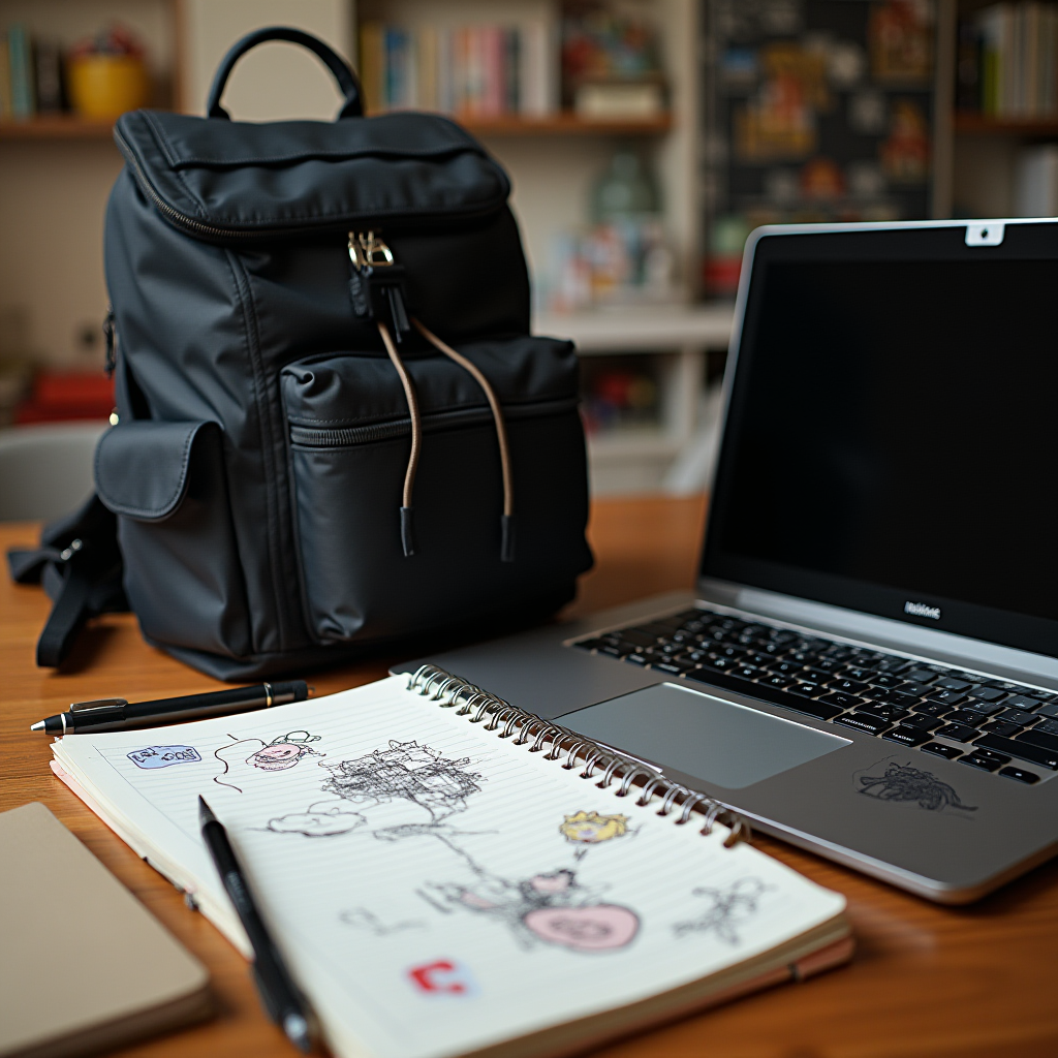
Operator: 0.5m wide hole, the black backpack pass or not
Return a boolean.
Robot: true
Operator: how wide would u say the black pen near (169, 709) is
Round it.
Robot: ~0.01m
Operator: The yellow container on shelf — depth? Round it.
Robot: ~2.49m
